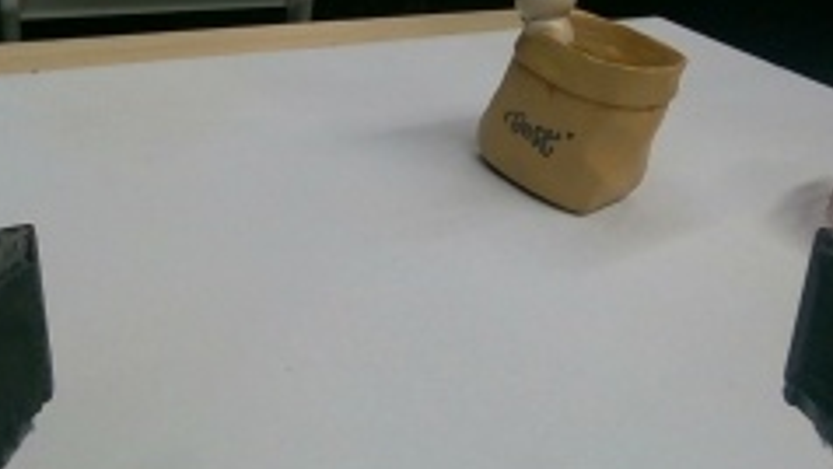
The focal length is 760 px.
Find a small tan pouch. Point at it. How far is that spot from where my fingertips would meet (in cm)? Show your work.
Where the fingertips would meet: pixel (419, 246), depth ≈ 11.2 cm
Small tan pouch: pixel (568, 124), depth ≈ 34.7 cm
Ahead = object depth − fingertip depth = 34.7 − 11.2 = 23.5 cm
Right of the fingertips ≈ 9.1 cm
Down from the fingertips ≈ -4.2 cm
Distance = √(ahead² + right² + down²) = √(23.5² + 9.1² + (-4.2)²) = 25.5 cm
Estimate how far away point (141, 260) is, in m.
0.28
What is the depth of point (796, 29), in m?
1.33
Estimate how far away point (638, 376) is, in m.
0.27
